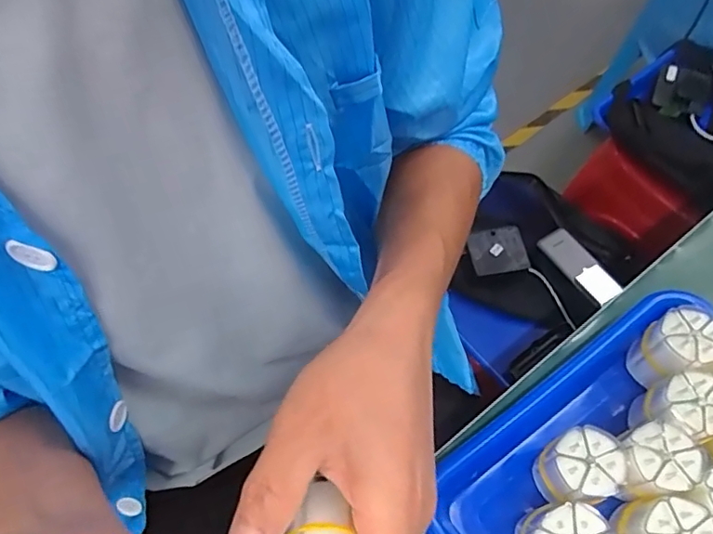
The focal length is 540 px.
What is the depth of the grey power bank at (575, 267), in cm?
73.6
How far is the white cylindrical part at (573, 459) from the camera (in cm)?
32.3
